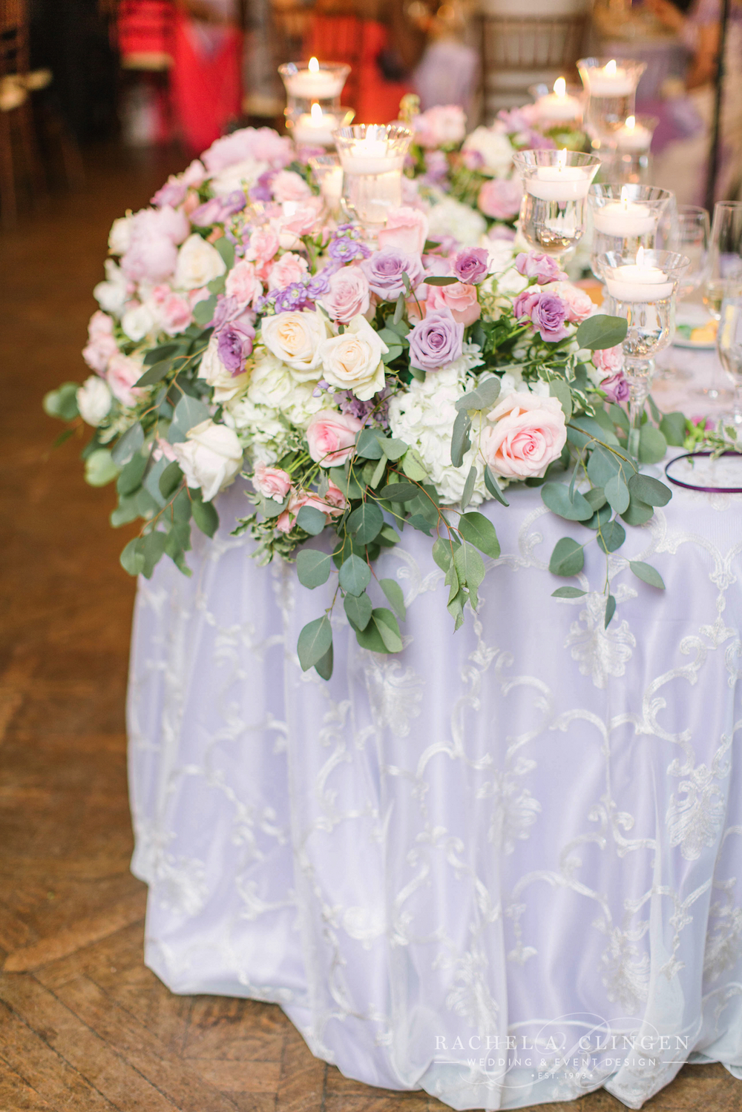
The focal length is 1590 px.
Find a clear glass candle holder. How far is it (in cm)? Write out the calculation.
Position in the image: (643, 317)
Edge pixels: (637, 455), (643, 250)
Apparent size = sqrt((643 - 637)^2 + (455 - 250)^2) = 205 px
Actual size ≈ 18.4 cm
Distance from the camera = focal length * actual size / apparent size = 1590 * 18.4 / 205 = 142.7 cm
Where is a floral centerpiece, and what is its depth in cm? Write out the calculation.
Position in the image: (344, 391)
Edge pixels: (95, 315), (668, 493)
Apparent size = sqrt((668 - 95)^2 + (493 - 315)^2) = 600 px
Actual size ≈ 55.0 cm
Distance from the camera = focal length * actual size / apparent size = 1590 * 55.0 / 600 = 145.8 cm
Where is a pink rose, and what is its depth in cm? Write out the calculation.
Position in the image: (524, 436)
Edge pixels: (494, 471), (554, 398)
Apparent size = sqrt((554 - 494)^2 + (471 - 398)^2) = 94 px
Actual size ≈ 8.2 cm
Distance from the camera = focal length * actual size / apparent size = 1590 * 8.2 / 94 = 138.7 cm
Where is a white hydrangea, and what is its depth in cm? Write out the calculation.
Position in the image: (436, 431)
Edge pixels: (416, 379), (473, 505)
Apparent size = sqrt((473 - 416)^2 + (505 - 379)^2) = 138 px
Actual size ≈ 12.2 cm
Distance from the camera = focal length * actual size / apparent size = 1590 * 12.2 / 138 = 140.6 cm
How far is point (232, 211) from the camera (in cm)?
167.4
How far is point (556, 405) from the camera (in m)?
1.395
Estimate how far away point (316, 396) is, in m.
1.436
